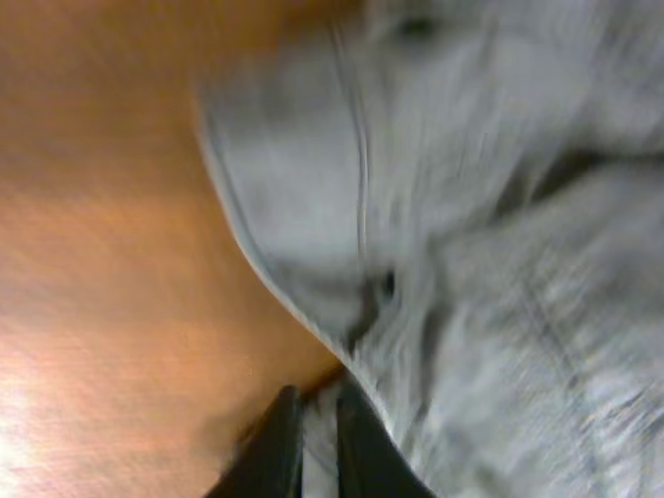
The spot at pixel [314, 82] has a depth from the camera of 153 mm.
From the lens, the spot at pixel [547, 209] is about 175 mm away.
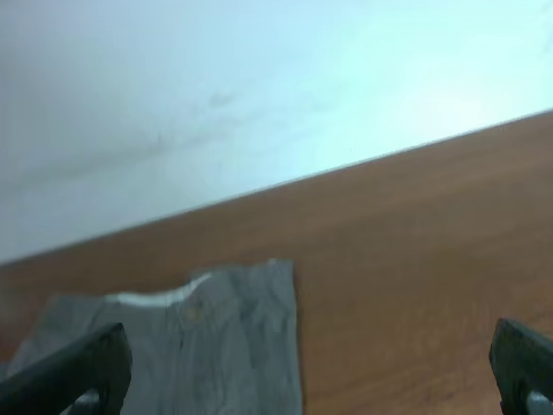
The spot at pixel [467, 59] has a depth from the camera of 571 mm.
From the lens, the spot at pixel [447, 163] is about 586 mm away.
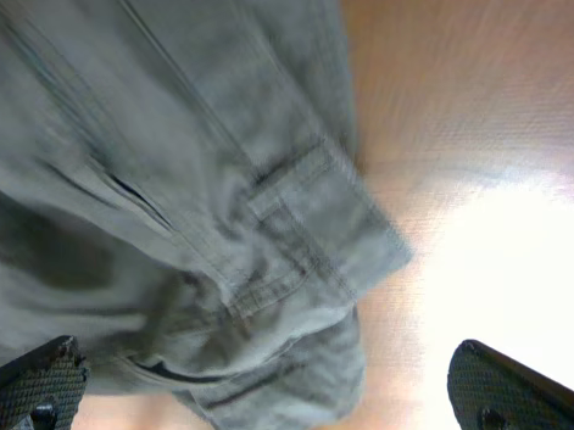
The spot at pixel [265, 221] has a depth from the camera of 262 mm.
From the lens, the spot at pixel [556, 196] is about 241 mm away.
